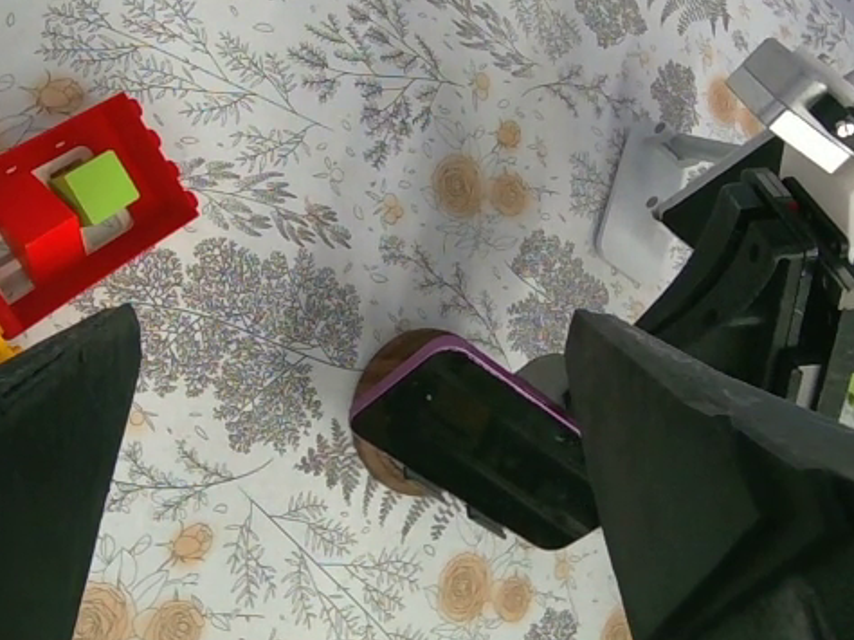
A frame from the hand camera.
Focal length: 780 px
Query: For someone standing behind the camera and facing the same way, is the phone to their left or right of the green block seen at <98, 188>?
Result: right
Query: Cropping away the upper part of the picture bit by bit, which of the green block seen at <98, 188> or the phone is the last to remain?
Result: the phone
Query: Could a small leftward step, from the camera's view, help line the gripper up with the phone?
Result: no
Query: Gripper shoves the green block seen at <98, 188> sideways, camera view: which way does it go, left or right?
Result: left
